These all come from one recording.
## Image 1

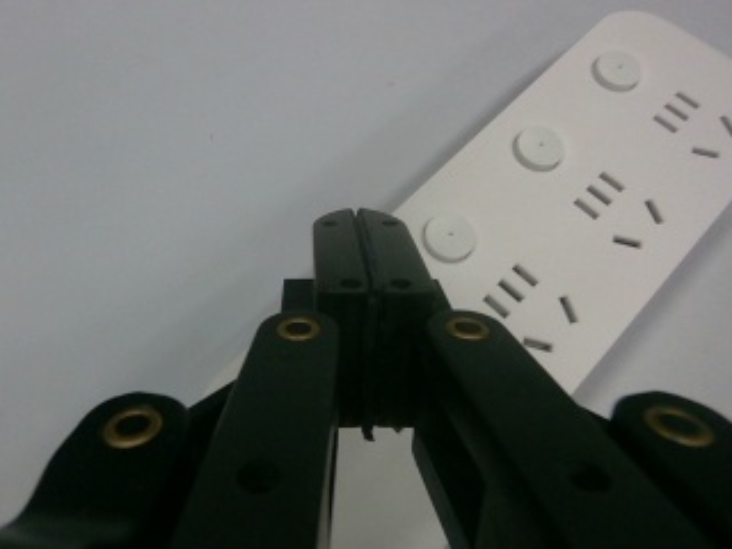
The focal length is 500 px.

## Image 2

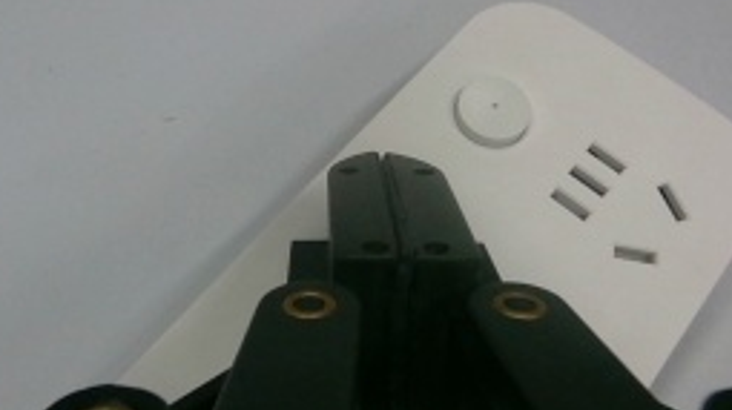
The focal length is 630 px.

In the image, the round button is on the right.
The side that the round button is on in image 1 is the right.
